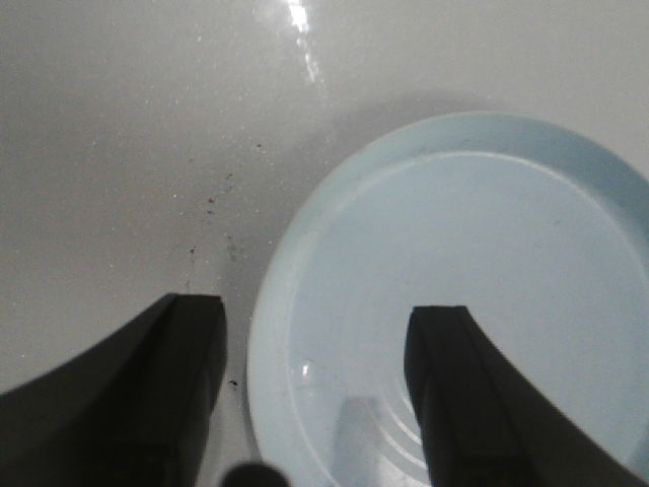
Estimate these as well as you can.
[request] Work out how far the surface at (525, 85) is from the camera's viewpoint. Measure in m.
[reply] about 0.220 meters
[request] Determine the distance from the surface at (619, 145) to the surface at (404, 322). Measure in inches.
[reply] about 4.9 inches
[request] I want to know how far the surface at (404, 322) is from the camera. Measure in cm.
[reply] about 20.5 centimeters
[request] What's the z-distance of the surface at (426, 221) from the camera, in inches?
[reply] about 8.3 inches
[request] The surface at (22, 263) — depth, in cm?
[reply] about 19.1 centimeters
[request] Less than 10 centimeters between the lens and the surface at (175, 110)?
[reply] no
